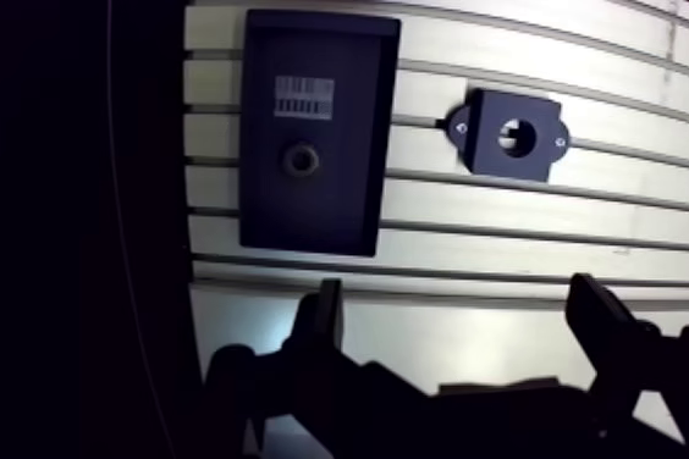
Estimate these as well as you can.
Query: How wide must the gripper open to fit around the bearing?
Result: 3.2 cm.
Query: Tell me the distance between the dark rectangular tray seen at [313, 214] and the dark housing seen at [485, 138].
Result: 16.9 cm.
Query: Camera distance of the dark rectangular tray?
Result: 43.1 cm.
